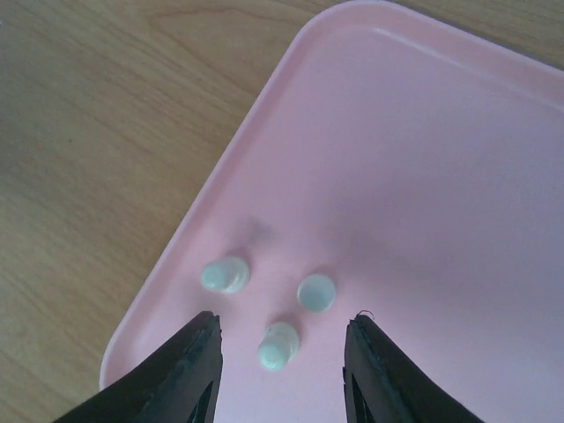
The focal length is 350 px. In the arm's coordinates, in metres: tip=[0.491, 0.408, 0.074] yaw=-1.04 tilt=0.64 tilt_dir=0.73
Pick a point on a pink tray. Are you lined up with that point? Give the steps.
Pink tray: at (392, 163)
Spot straight below the gripper: (305, 312)
Offset right in the image ≈ 0.039 m
Offset up in the image ≈ 0.064 m
Image right, in the arm's axes = (cos(yaw), sin(yaw)) = (cos(-1.04), sin(-1.04)) = (0.506, -0.862)
Image up, in the arm's axes = (-sin(yaw), cos(yaw)) = (0.862, 0.506)
Move = offset right × image right + offset up × image up = 0.039 × (0.506, -0.862) + 0.064 × (0.862, 0.506) = (0.075, -0.001) m
New position = tip + move = (0.491, 0.408) + (0.075, -0.001) = (0.566, 0.407) m
Length of the move = √(0.075² + (-0.001)²) = 0.075 m
Lined up (within 0.02 m)? 0.075 ≥ 0.02, so no
